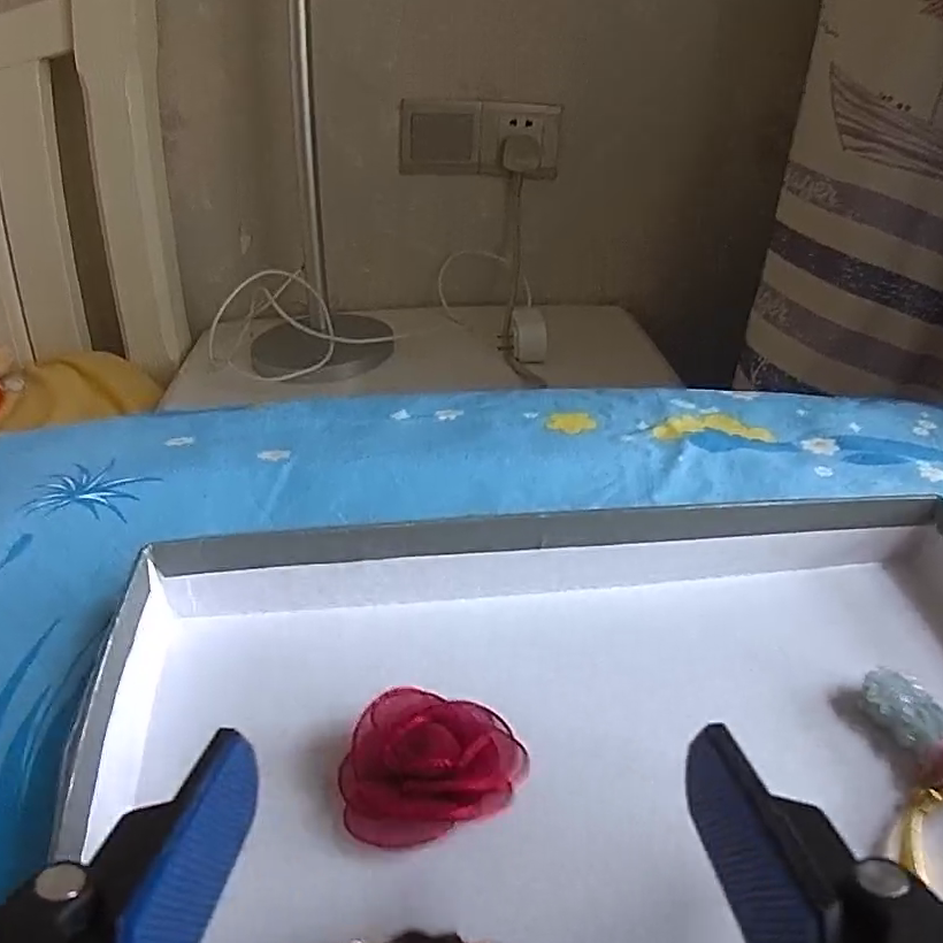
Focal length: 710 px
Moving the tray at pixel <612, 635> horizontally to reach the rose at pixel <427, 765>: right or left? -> left
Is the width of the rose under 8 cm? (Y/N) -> Y.
